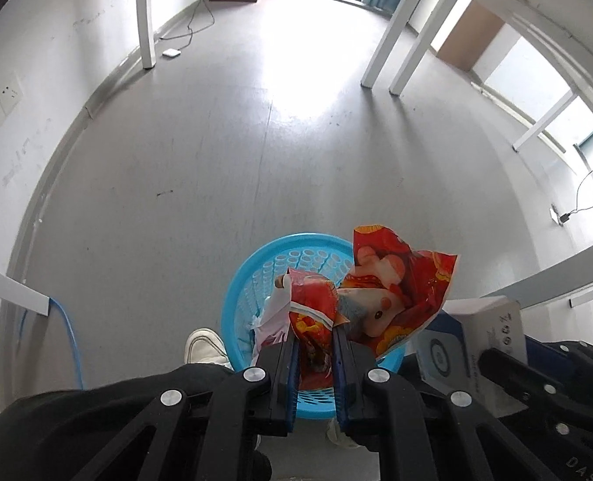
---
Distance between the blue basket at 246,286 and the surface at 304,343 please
Around 28.8 cm.
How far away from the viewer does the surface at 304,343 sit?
Around 10.0 cm.
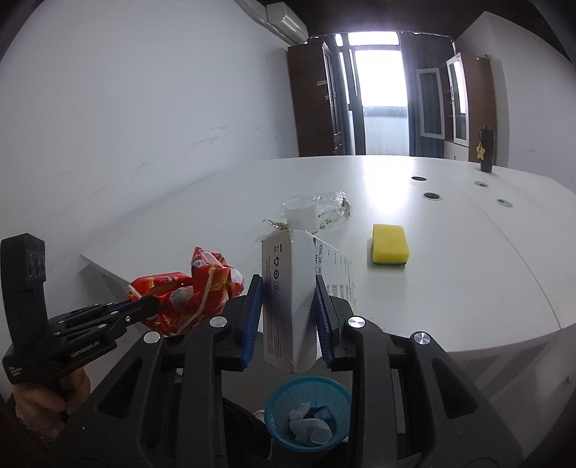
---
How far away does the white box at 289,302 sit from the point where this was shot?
Around 10.0 cm.
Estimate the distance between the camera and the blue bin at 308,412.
Around 58.9 cm.
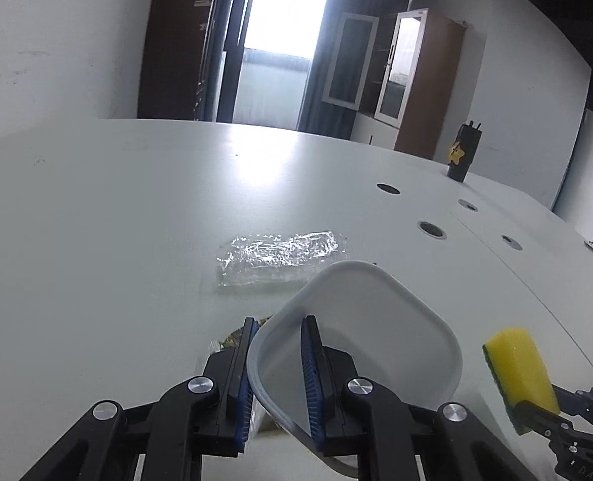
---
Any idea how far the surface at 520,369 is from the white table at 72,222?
Around 52.9 cm.
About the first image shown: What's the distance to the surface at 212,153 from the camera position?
Around 74.4 cm.
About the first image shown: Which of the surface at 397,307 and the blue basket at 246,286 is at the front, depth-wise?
The surface at 397,307.
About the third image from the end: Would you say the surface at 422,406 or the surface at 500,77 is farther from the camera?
The surface at 500,77.
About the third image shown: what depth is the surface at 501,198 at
Around 107.1 cm.
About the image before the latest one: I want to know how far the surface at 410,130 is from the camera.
Around 271.5 cm.
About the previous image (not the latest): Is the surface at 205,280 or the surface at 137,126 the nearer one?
The surface at 205,280.
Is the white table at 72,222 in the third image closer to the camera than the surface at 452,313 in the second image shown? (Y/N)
N.
